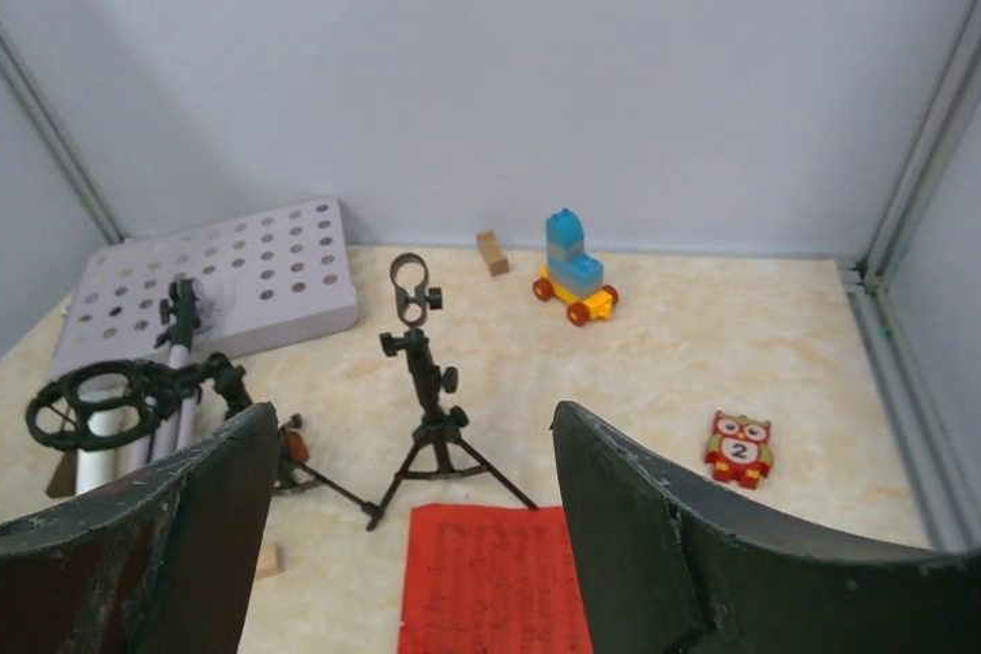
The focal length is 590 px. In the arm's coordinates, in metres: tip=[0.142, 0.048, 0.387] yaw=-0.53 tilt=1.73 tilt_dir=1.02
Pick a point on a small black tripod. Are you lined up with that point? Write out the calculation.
Small black tripod: at (436, 380)
Going straight down, the gripper lands: below the image
Error right in the image ~ -0.025 m
Error up in the image ~ 0.237 m
Image right, in the arm's axes = (cos(yaw), sin(yaw)) = (cos(-0.53), sin(-0.53)) = (0.863, -0.506)
Image up, in the arm's axes = (-sin(yaw), cos(yaw)) = (0.506, 0.863)
Move = error right * image right + error up * image up = -0.025 * (0.863, -0.506) + 0.237 * (0.506, 0.863) = (0.098, 0.217) m
Goal = tip + move = (0.142, 0.048) + (0.098, 0.217) = (0.240, 0.265) m
Length of the move = sqrt(0.098**2 + 0.217**2) = 0.238 m
Lined up (within 0.02 m)? 0.238 >= 0.02, so no
